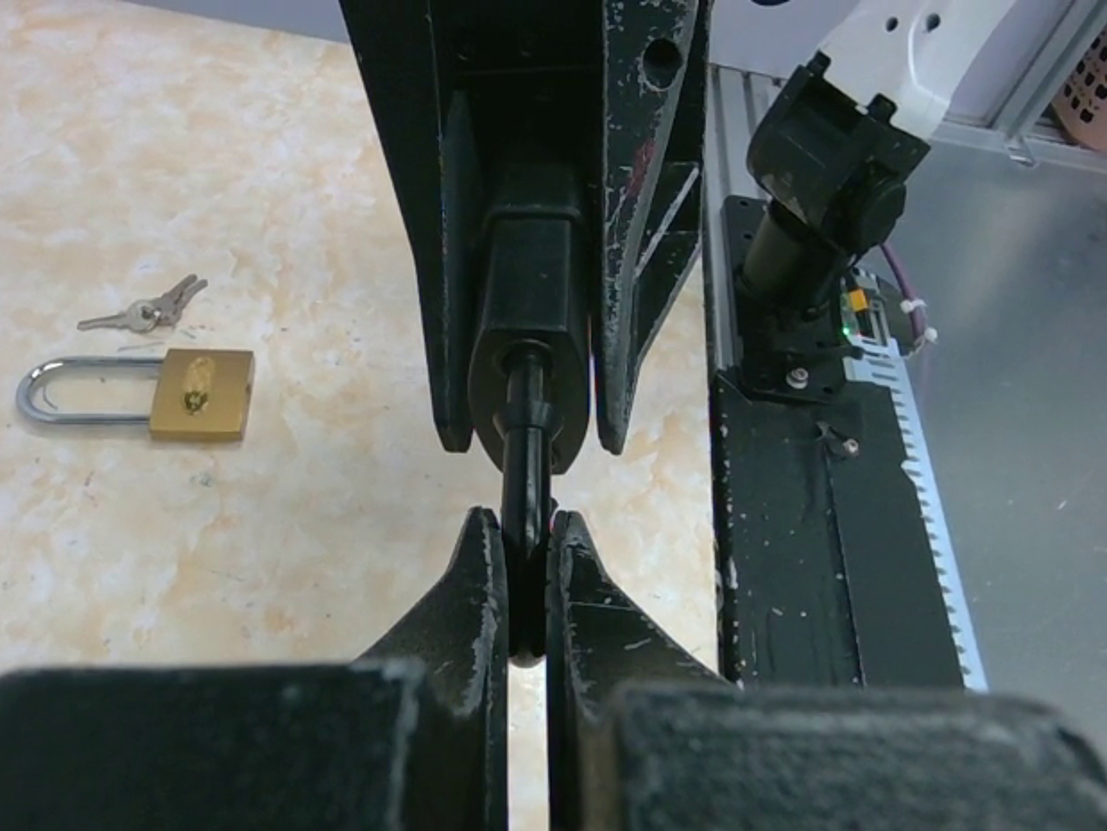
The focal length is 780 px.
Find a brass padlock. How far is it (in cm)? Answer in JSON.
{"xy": [199, 407], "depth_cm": 40.1}
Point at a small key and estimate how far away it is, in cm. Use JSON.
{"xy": [142, 314], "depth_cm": 44.4}
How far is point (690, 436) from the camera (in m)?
0.454
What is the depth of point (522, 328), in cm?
14.8
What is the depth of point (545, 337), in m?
0.149
